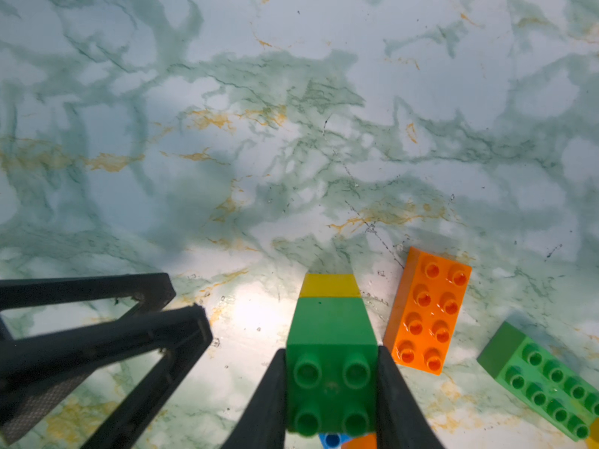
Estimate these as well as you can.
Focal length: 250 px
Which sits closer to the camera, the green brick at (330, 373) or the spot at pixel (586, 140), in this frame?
the green brick at (330, 373)

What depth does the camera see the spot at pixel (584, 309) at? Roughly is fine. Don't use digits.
one hundred fifty-two millimetres

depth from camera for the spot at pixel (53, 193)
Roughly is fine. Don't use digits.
one hundred seventy-seven millimetres

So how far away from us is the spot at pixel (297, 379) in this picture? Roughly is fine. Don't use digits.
eighty-three millimetres

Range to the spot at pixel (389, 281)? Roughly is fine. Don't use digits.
one hundred sixty-two millimetres

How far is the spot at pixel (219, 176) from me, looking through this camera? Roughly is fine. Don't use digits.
one hundred sixty-seven millimetres

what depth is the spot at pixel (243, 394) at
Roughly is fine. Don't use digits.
one hundred seventy-six millimetres

